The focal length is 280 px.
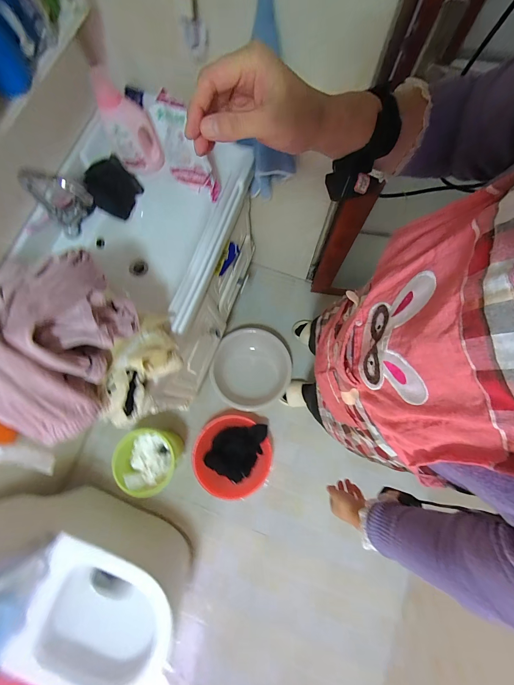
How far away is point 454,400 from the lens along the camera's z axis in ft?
0.681

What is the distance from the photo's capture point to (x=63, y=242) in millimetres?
798

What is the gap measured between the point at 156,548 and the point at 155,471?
1.139 feet

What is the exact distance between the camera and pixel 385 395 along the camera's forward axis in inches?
11.00

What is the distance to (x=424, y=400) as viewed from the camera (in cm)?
23.1

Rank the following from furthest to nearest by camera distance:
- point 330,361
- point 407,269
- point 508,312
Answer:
point 330,361 > point 407,269 > point 508,312

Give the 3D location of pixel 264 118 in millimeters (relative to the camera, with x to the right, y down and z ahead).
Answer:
(6, -187, 234)

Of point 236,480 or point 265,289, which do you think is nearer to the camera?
point 236,480

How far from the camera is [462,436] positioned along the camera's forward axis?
0.653 ft

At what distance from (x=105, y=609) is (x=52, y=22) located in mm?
1619

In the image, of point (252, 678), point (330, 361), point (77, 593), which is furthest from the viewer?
point (252, 678)

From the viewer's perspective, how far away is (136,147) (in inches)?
29.96

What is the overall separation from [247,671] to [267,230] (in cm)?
189.2

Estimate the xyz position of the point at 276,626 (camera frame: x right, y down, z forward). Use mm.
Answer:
(82, 1226, 1215)

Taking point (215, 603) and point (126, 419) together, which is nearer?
point (126, 419)

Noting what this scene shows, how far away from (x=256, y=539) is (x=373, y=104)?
1.527 m

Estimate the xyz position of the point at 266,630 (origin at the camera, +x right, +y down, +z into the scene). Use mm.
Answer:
(38, 1241, 1214)

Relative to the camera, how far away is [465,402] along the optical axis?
0.199m

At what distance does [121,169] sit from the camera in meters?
0.818

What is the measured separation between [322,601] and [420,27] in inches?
72.02

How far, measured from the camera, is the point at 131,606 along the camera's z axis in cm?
101.9

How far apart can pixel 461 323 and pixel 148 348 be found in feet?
1.794

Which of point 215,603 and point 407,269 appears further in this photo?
point 215,603
